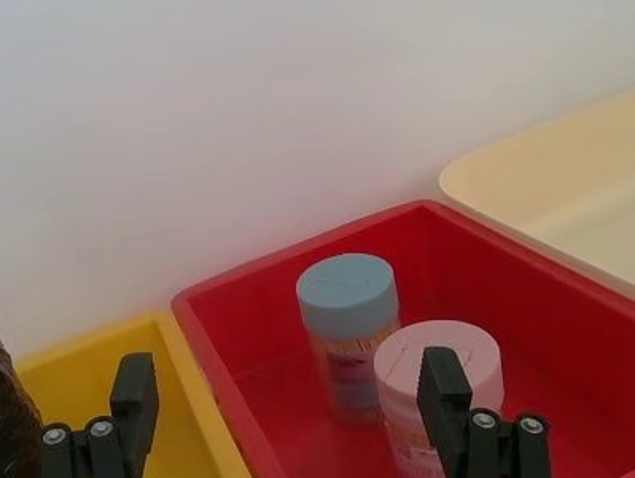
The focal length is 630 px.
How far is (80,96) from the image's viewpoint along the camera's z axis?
33.6 centimetres

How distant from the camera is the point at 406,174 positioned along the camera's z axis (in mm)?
459

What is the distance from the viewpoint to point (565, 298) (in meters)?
0.304

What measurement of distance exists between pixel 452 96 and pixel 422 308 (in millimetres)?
154

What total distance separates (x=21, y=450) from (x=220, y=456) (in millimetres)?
86

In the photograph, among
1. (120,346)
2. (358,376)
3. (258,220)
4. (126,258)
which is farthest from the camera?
(258,220)

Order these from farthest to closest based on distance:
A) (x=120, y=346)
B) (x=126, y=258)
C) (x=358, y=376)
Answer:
(x=126, y=258) > (x=120, y=346) > (x=358, y=376)

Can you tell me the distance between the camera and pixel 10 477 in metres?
0.170

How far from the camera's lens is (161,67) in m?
0.355

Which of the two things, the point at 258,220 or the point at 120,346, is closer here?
the point at 120,346

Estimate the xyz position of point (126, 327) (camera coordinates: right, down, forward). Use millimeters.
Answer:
(-107, 49, 343)

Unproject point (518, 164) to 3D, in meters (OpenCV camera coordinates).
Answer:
(0.143, -0.052, 0.465)

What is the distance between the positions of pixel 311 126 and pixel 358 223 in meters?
0.070

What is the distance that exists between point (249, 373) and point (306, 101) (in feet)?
0.575

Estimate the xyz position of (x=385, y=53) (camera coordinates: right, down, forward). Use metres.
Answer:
(0.044, -0.121, 0.425)

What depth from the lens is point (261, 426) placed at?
341 mm

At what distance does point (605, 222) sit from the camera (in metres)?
0.482

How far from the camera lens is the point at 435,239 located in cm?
40.2

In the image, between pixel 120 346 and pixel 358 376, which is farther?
pixel 120 346

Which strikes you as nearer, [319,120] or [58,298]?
[58,298]

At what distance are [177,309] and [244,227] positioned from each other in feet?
0.265

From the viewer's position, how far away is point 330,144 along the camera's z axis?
1.388 feet

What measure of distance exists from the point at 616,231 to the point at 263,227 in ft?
0.836
